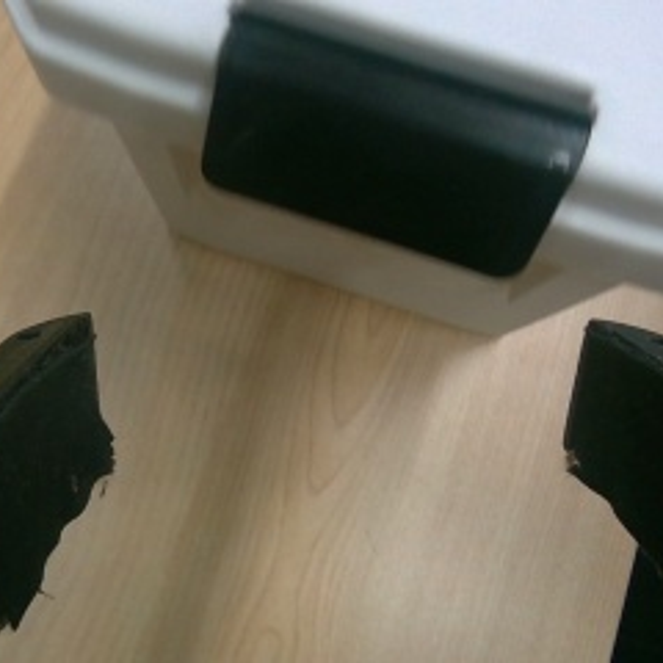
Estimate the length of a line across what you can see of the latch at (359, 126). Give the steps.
True size ≈ 6.7 cm
Edge pixels: (216, 81), (563, 192)
Size in the image = √((563 − 216)² + (192 − 81)²) = 364 px
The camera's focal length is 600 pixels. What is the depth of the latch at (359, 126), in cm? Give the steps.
Depth = focal length × true size ÷ size in the image = 600 × 6.7 ÷ 364 = 11.0 cm
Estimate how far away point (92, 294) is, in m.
0.25
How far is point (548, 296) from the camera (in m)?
0.18
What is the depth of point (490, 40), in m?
0.11
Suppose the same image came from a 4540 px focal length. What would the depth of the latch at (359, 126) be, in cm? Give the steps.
Depth = focal length × true size ÷ size in the image = 4540 × 6.7 ÷ 364 = 83.6 cm
